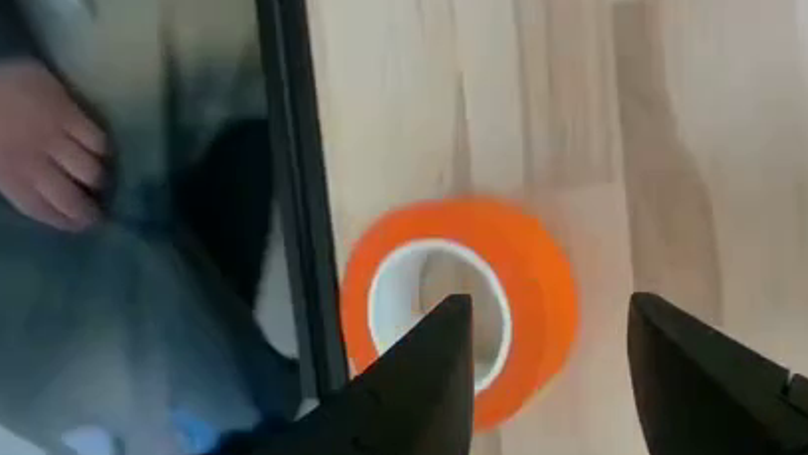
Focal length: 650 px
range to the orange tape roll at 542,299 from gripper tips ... 5.0 centimeters
